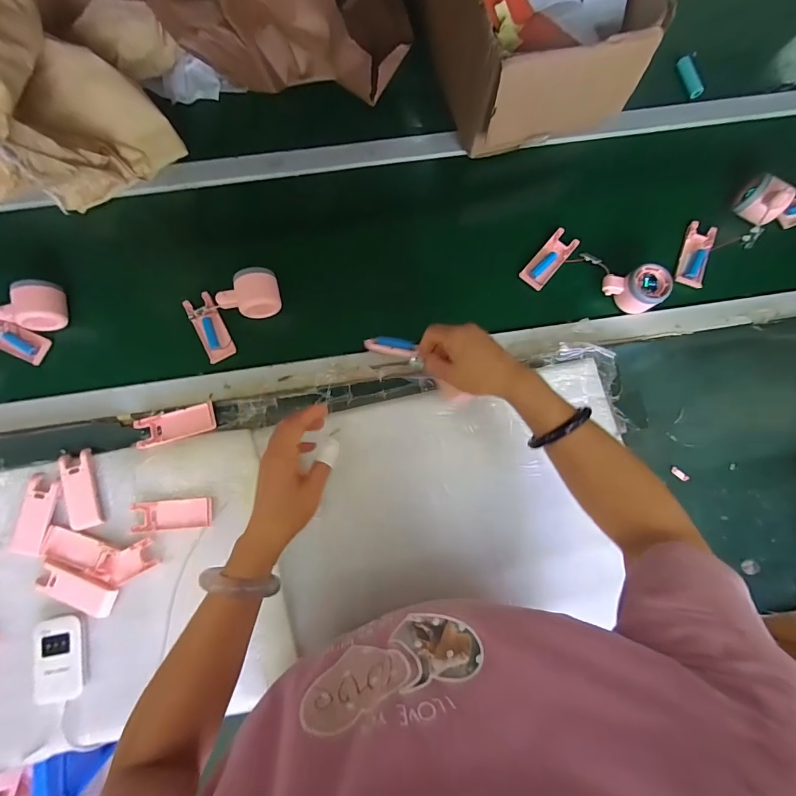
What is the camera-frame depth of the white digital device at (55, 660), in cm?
49.7
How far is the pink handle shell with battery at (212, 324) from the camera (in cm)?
58.0
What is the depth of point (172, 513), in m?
0.52
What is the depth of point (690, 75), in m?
0.66
